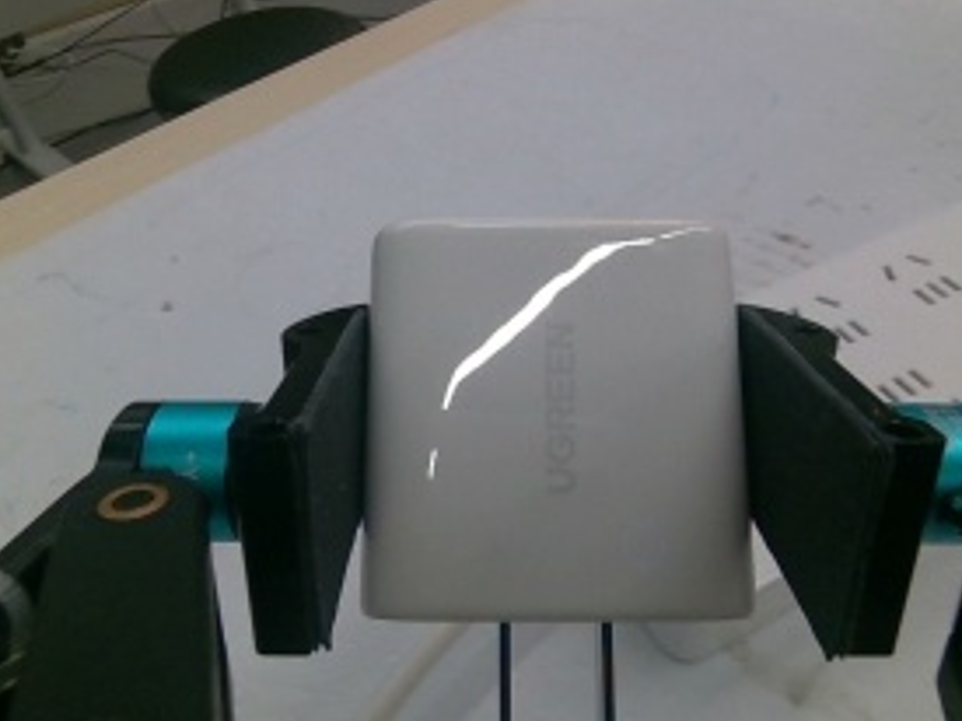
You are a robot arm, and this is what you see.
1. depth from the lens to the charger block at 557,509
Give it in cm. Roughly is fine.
8
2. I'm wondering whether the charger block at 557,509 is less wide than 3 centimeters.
nope
